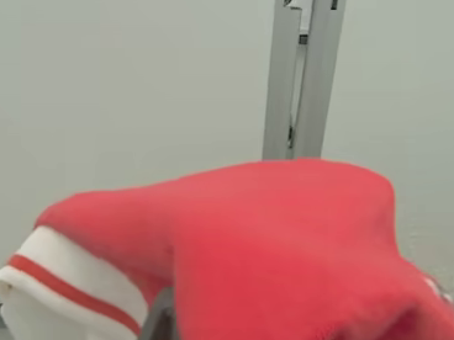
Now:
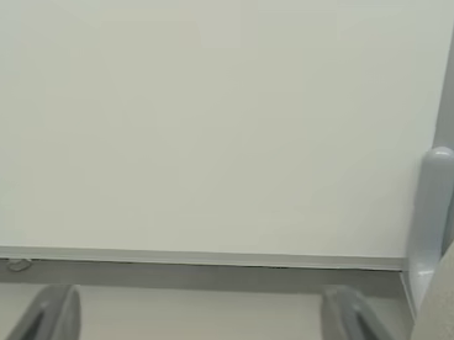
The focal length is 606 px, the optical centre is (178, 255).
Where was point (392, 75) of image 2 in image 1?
[220, 128]
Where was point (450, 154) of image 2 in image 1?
hidden
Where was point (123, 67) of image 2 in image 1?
out of view
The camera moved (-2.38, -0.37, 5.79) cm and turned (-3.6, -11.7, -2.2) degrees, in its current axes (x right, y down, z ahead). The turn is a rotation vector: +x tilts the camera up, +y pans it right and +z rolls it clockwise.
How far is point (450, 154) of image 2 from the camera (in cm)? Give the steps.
In image 1: hidden, so can't triangulate
Depth by eye ≈ 68.5 cm
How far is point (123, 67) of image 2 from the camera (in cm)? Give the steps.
In image 1: out of view, so can't triangulate
Depth by eye ≈ 69.6 cm
